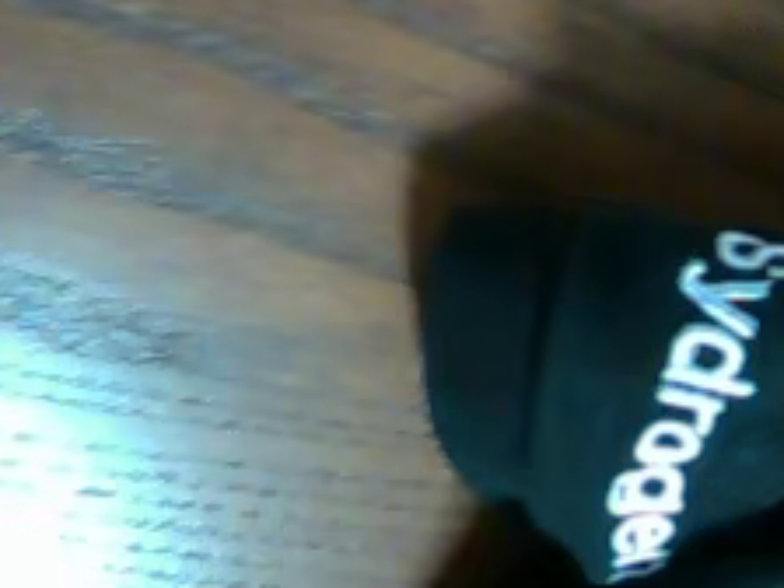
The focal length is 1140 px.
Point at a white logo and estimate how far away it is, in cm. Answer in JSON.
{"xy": [698, 386], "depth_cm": 12.8}
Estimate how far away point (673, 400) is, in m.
0.13
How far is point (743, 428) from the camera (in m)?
0.13
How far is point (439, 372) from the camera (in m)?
0.14
